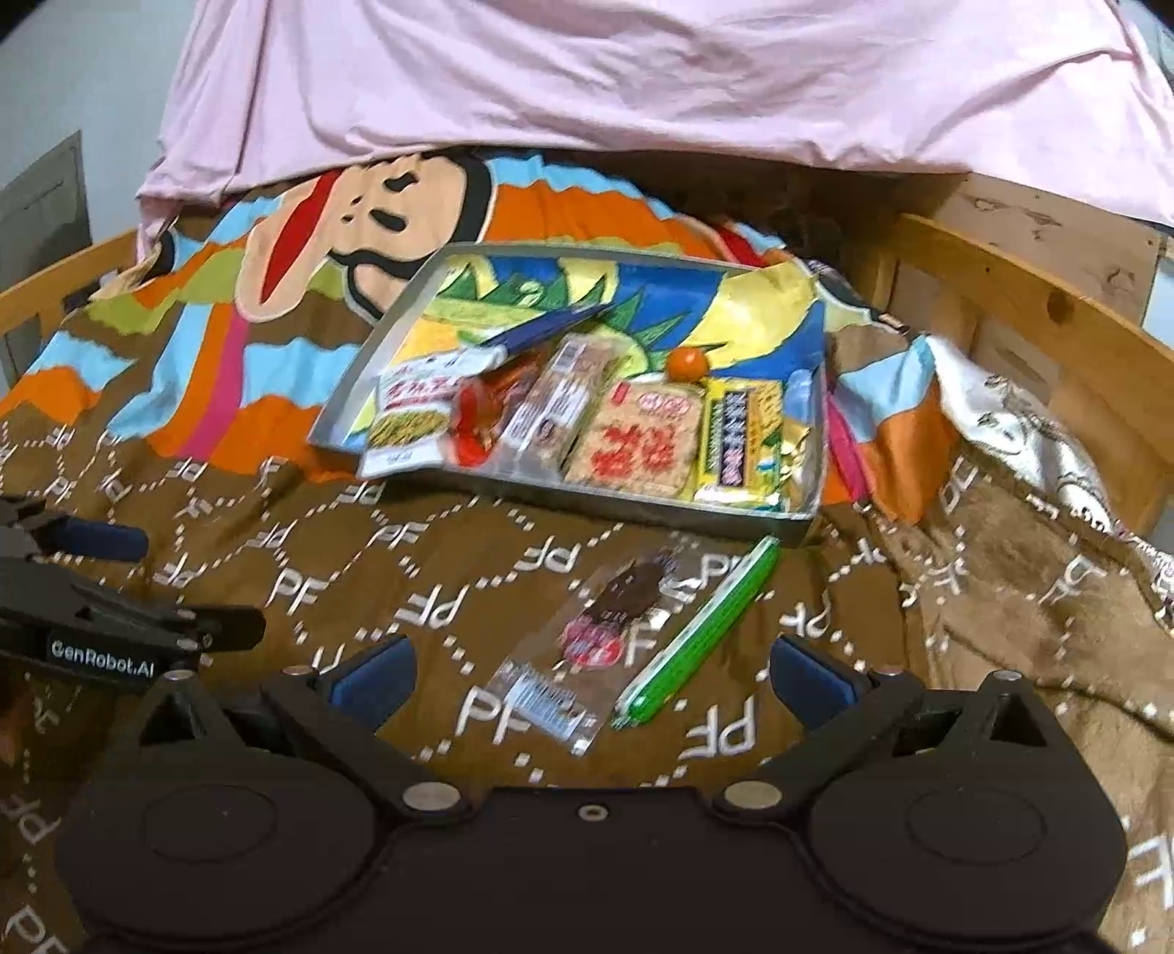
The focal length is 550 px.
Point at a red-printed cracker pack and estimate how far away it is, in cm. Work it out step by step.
Pixel: (638, 444)
Edges: (586, 426), (699, 445)
Apparent size = √((699 - 586)² + (445 - 426)²) = 115 px
Physical size ≈ 7.5 cm
Depth = focal length × physical size / apparent size = 550 × 7.5 / 115 = 35.9 cm
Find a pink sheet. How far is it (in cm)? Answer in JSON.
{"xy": [587, 80], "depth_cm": 47.9}
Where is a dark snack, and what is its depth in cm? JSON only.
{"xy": [594, 630], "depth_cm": 26.3}
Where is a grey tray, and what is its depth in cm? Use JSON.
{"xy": [358, 388], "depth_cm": 41.4}
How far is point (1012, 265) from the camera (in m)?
0.300
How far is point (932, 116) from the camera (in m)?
0.361
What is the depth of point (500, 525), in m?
0.327
